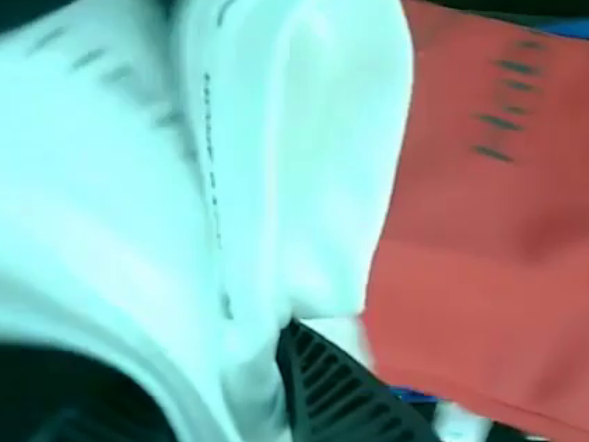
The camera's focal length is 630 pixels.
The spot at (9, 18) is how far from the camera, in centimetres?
The depth is 28.3 centimetres.
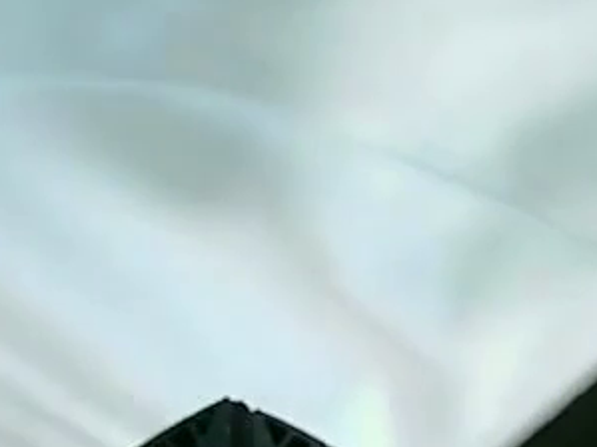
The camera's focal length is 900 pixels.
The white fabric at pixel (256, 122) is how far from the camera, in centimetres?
The depth is 16.1 centimetres.
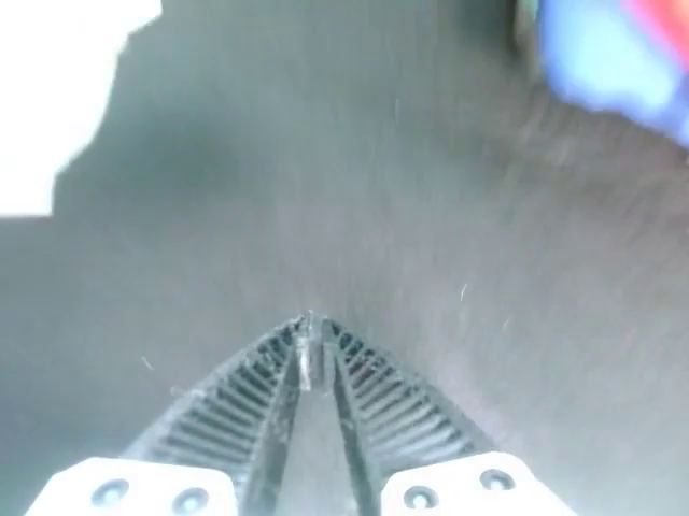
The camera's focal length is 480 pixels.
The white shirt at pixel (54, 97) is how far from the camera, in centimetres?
The depth is 18.9 centimetres.
